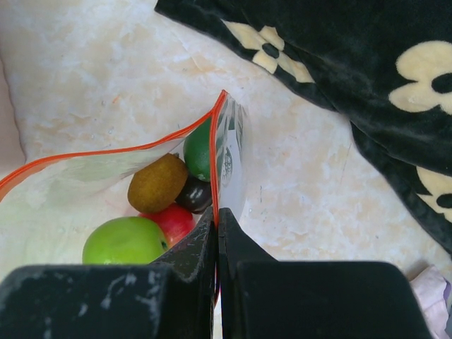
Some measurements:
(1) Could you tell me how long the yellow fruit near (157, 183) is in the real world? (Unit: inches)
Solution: 2.7 in
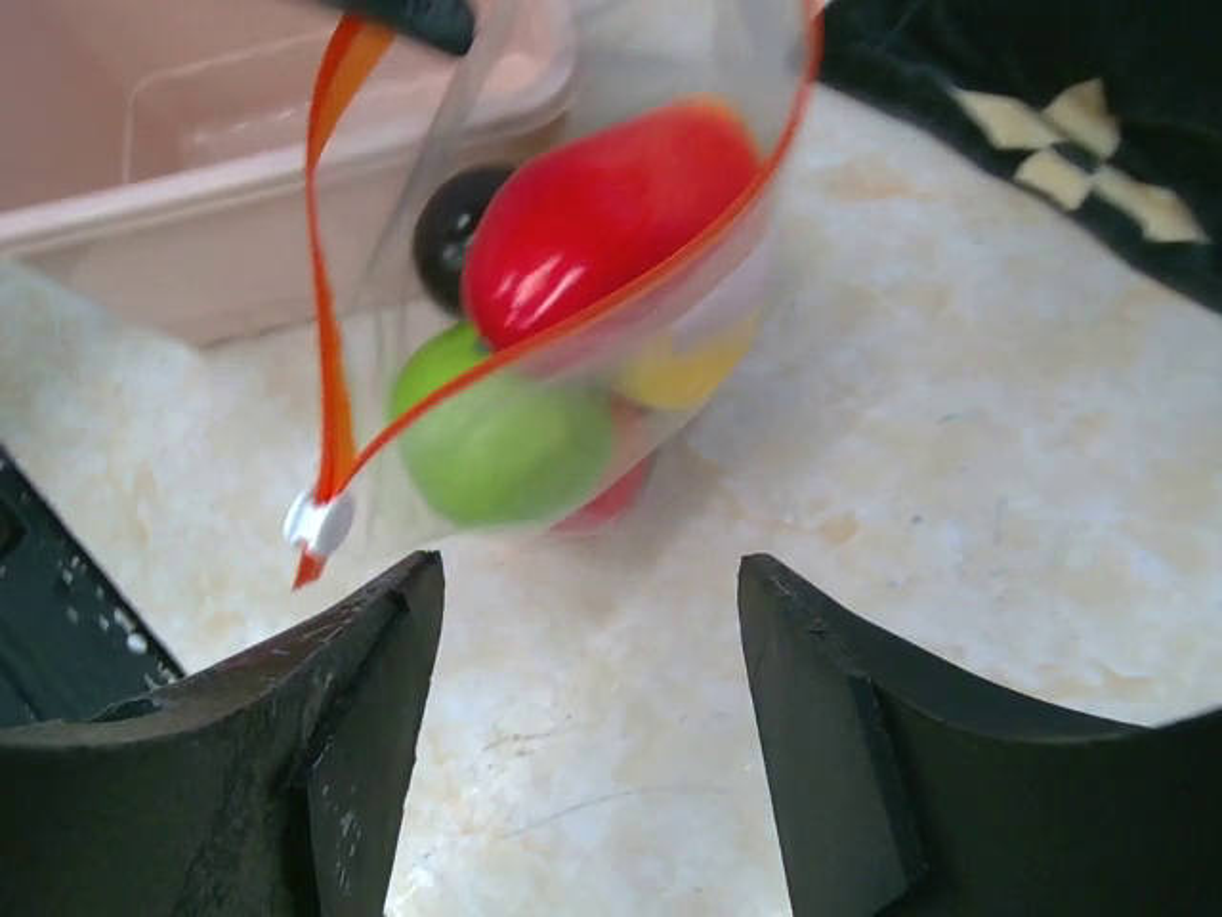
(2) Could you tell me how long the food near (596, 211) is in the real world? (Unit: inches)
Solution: 4.1 in
